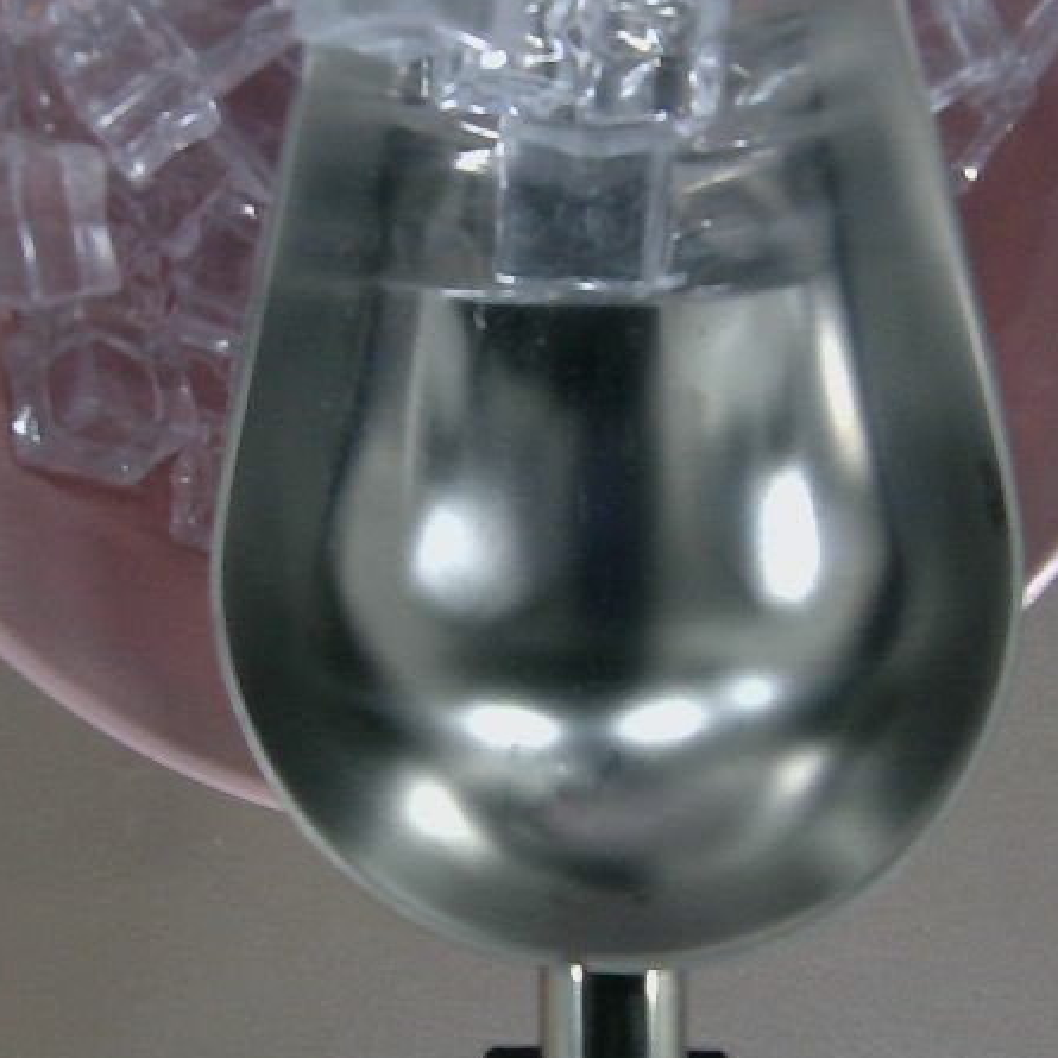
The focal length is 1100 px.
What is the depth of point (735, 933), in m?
0.129
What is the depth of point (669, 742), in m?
0.138
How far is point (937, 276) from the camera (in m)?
0.152
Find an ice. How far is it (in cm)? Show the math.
Position in the image: (13, 203)
Edge pixels: (0, 134), (34, 307)
Apparent span = sqrt((34 - 0)^2 + (307 - 134)^2) = 176 px
Real span ≈ 2.7 cm
Distance from the camera = focal length * real span / apparent span = 1100 * 2.7 / 176 = 16.9 cm
